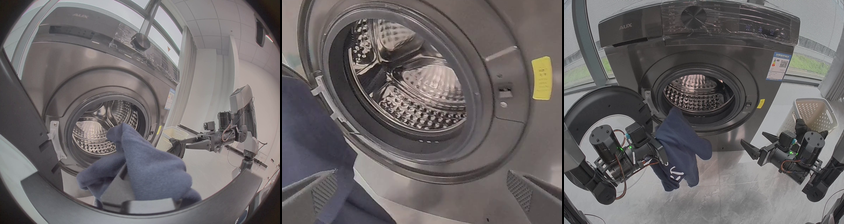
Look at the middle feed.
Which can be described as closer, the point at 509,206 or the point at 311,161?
the point at 311,161

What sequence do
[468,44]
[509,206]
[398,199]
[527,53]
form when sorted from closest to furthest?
1. [527,53]
2. [468,44]
3. [509,206]
4. [398,199]

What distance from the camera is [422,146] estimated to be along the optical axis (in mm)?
412

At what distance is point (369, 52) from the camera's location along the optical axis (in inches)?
24.11

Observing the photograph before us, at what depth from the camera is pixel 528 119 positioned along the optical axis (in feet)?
0.739

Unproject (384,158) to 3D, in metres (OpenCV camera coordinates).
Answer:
(-0.094, 0.120, 0.468)

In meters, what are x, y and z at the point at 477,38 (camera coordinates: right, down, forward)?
(0.065, -0.083, 0.196)

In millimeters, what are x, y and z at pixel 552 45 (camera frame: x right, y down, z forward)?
(137, -64, 159)

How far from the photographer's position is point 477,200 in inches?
15.98

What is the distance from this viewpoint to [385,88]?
0.660m

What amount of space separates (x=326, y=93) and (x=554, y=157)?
0.472 metres

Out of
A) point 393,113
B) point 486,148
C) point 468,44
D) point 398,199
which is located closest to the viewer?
point 468,44

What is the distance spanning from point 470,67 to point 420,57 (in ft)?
1.272

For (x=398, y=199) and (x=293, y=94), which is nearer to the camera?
(x=293, y=94)

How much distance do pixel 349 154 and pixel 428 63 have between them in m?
0.427

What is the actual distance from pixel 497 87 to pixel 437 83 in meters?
0.396

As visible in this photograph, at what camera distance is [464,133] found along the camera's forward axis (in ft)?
0.969

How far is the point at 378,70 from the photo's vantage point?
61.6cm

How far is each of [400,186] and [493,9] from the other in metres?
0.510

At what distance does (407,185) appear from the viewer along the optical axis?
497mm

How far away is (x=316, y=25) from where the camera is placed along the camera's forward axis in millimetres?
286

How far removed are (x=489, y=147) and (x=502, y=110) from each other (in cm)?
8.0

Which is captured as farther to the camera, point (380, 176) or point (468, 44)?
point (380, 176)
